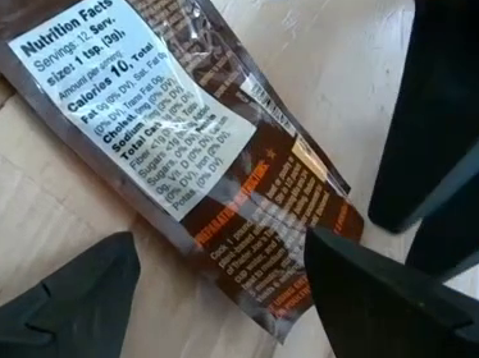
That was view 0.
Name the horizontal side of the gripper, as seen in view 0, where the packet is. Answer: Left
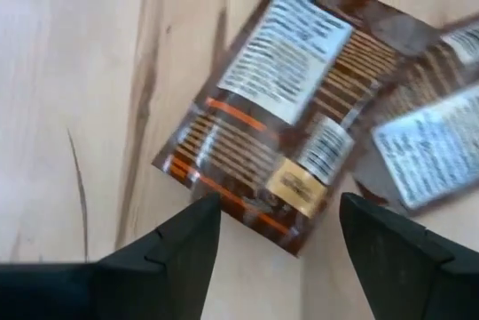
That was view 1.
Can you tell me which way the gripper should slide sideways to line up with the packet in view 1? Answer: Right
